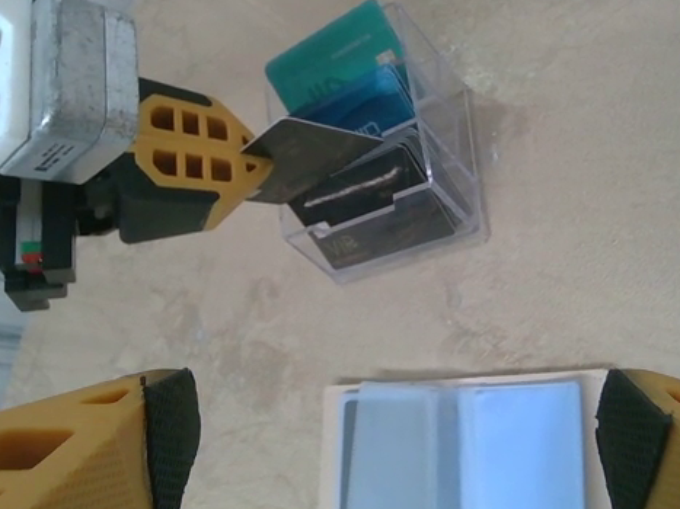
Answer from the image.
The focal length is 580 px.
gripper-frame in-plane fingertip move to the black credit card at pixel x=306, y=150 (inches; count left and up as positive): [+1.7, -1.1]
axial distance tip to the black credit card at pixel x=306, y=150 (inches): 6.8
